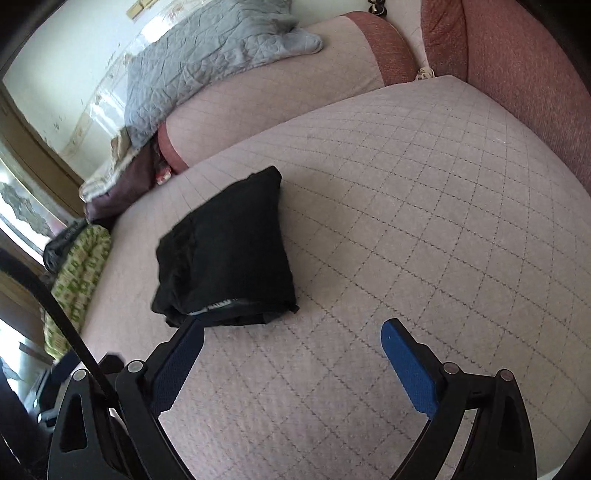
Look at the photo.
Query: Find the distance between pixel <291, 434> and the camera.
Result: Maybe 5.7 inches.
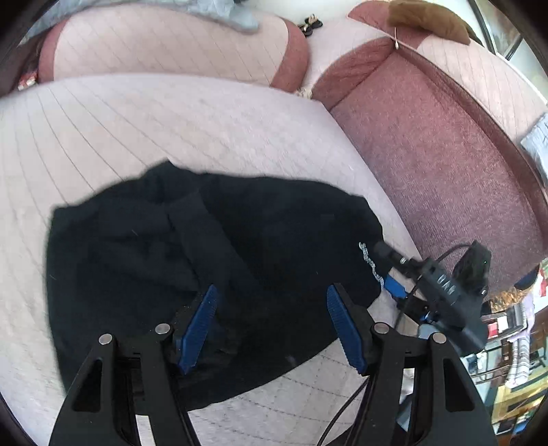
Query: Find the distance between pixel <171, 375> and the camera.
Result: Maybe 2.0 inches.
